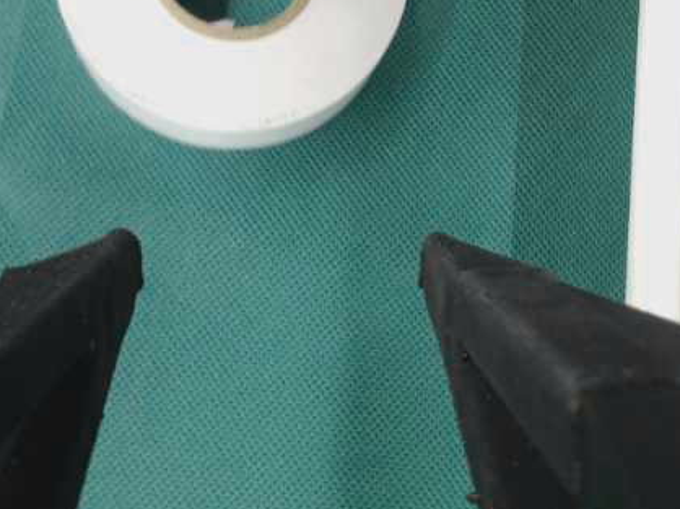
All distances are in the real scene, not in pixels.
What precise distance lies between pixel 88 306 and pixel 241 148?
4.02 inches

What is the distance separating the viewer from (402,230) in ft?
0.775

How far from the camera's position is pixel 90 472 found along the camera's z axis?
221 mm

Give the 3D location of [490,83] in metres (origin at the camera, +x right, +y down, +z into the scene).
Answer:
(0.035, -0.039, 0.244)

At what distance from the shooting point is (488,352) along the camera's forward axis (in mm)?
123

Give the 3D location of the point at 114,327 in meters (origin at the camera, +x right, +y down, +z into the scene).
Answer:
(-0.031, 0.010, 0.143)

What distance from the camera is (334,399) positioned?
0.754 feet

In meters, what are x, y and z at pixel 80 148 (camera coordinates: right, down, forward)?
(-0.057, -0.023, 0.230)

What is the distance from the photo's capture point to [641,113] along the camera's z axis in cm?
20.1

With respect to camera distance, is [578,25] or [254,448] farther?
[578,25]

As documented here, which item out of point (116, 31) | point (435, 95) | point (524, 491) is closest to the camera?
point (524, 491)

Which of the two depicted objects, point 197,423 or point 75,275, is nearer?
point 75,275

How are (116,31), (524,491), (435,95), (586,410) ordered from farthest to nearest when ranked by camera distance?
(435,95)
(116,31)
(524,491)
(586,410)

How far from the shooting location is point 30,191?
0.227 metres

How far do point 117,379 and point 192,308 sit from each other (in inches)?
0.86

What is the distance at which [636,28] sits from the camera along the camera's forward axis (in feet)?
0.818

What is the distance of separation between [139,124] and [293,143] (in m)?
0.034

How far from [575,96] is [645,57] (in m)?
0.042

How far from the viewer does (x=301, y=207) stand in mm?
234

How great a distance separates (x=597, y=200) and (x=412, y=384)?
60 millimetres

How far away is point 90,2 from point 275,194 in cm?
5.7

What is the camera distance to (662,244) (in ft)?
0.653

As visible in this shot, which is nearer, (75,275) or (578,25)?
(75,275)
